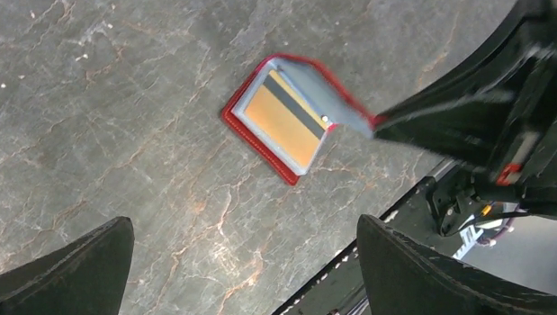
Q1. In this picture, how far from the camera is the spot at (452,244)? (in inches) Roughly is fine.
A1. Roughly 21 inches.

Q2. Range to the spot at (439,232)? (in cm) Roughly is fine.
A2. Roughly 51 centimetres.

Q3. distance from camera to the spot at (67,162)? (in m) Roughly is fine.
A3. 0.28 metres from the camera.

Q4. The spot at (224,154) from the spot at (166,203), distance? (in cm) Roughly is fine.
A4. Roughly 7 centimetres.

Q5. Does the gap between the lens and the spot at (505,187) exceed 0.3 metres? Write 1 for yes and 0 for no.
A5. 1

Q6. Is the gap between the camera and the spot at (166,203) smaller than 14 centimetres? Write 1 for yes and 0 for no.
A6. 0

